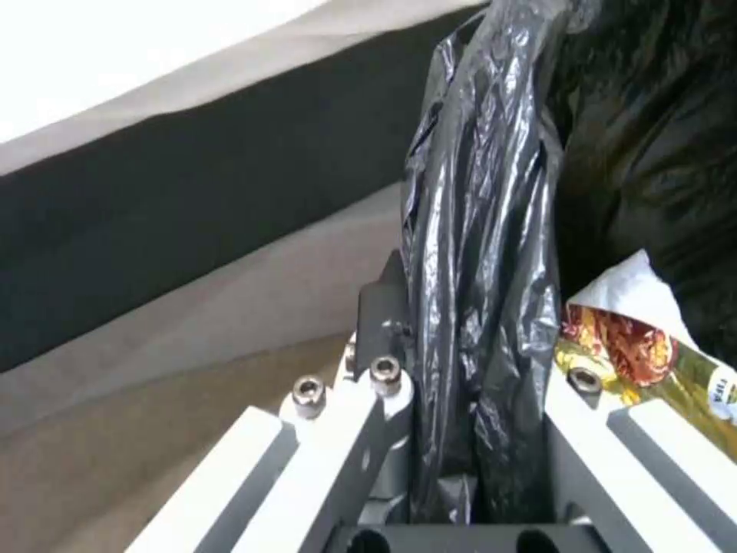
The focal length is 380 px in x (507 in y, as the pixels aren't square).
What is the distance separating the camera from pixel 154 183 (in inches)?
10.18

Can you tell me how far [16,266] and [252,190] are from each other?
0.519 ft

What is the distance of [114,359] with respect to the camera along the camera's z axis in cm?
32.9

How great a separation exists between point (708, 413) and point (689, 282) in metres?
0.07

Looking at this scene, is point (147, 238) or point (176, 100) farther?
point (147, 238)

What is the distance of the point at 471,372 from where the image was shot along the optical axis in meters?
0.10

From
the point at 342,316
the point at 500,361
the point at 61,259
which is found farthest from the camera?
the point at 342,316

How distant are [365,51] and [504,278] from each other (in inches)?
9.73

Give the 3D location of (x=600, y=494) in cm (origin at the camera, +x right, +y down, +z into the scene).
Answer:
(4.4, 3.0, 6.9)

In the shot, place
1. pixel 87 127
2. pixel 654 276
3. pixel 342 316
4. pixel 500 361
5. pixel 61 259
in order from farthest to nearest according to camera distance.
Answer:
pixel 342 316, pixel 61 259, pixel 654 276, pixel 87 127, pixel 500 361

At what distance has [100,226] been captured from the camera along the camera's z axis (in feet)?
0.84

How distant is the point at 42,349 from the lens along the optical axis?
0.956ft

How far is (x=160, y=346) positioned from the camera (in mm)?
343

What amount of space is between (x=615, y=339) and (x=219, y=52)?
255 mm

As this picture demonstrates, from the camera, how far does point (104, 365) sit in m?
0.33

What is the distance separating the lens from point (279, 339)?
406 millimetres

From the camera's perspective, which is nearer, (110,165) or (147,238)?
(110,165)

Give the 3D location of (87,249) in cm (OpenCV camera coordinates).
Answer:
(-19.8, -1.7, 26.0)

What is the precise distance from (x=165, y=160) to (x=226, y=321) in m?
0.14

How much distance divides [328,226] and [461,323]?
275 mm

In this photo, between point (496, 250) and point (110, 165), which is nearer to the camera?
point (496, 250)

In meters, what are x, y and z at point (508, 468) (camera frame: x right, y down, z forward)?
(0.034, 0.034, 0.090)

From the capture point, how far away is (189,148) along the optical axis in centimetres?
25.8
